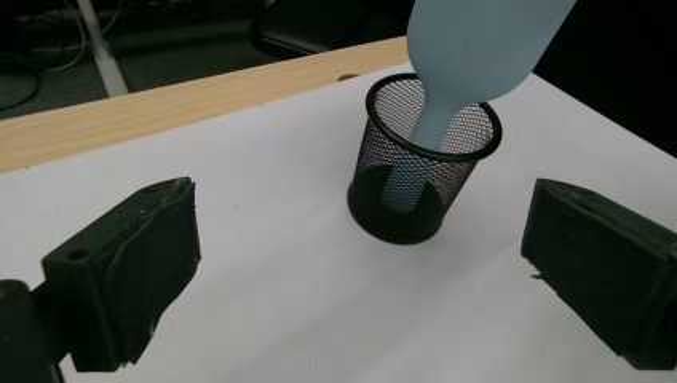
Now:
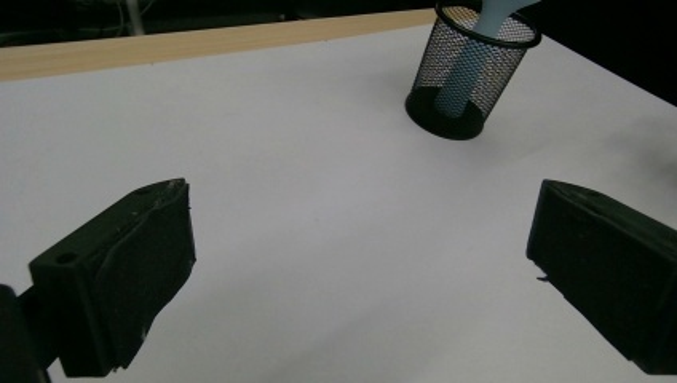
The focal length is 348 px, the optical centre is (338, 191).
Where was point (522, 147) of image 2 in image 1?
[490, 243]
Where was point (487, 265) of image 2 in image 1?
out of view
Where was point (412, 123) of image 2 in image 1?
[355, 224]
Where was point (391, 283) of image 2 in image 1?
out of view
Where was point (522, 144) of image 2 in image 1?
[490, 238]
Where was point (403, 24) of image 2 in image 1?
[361, 63]
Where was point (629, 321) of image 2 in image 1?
on the gripper
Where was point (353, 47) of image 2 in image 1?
[294, 111]
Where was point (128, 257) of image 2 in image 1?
on the gripper
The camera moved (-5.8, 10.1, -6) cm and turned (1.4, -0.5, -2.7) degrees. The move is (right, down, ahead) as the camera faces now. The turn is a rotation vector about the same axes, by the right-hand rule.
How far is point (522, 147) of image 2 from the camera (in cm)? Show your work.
In image 1: (490, 243)
Lens distortion: small
Corrected for the turn = (490, 243) rotated by (-1.4, 0.5, 2.7) degrees = (491, 259)
Shift in y = 259 - 147 = 112 px
Pixels from centre = 259 - 191 = 68 px
Depth = (focal length * move down - pixels from centre * move ahead) / shift = (348 * 10.1 - 68 * (-6)) / 112 = (3514.8 - (-408)) / 112 = 3922.8 / 112 = 35.0 cm
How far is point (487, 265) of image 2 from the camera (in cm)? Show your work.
In image 1: out of view, so can't triangulate
Depth ≈ 24.2 cm
